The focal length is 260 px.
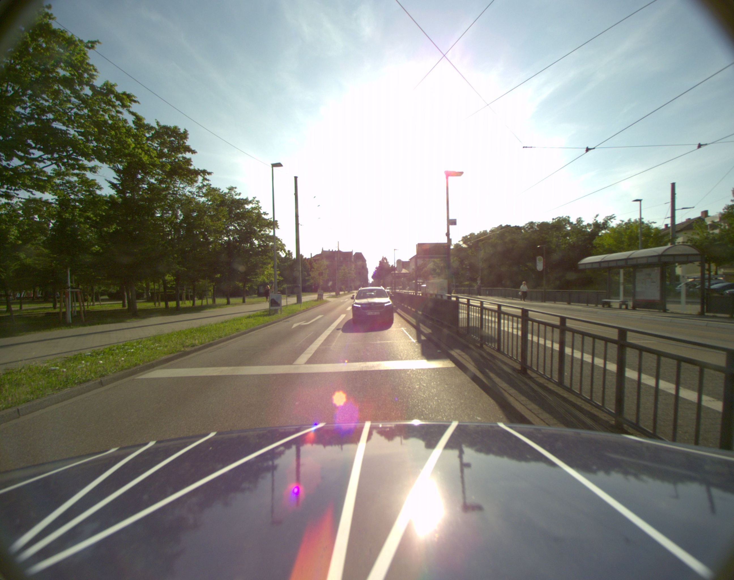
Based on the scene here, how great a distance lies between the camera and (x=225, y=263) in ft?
72.2

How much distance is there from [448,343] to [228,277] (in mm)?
21100

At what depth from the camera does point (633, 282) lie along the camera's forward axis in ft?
44.6

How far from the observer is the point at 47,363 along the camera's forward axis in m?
5.62

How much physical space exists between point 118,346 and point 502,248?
152ft

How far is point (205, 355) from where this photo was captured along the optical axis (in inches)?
272

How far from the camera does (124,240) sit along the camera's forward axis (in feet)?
43.5

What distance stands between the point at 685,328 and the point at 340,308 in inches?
704

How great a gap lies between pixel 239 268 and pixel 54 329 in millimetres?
12545

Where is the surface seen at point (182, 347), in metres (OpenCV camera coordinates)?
(-5.30, 1.54, 7.34)

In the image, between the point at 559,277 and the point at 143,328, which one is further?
the point at 559,277

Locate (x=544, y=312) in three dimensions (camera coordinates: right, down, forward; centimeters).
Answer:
(990, 113, 1450)

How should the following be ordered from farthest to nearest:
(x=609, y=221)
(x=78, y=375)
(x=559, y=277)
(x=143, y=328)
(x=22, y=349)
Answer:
(x=609, y=221) → (x=559, y=277) → (x=143, y=328) → (x=22, y=349) → (x=78, y=375)

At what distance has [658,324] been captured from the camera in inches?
386

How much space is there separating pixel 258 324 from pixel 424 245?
8538 millimetres

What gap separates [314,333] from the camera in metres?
9.74

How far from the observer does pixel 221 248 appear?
2514 centimetres

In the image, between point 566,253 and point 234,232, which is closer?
point 234,232

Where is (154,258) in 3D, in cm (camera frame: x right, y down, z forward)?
(-1184, -192, 1424)

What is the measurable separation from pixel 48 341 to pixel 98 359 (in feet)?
12.2

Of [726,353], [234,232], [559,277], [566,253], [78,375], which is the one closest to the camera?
[78,375]

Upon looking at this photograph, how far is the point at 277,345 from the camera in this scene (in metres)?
7.81
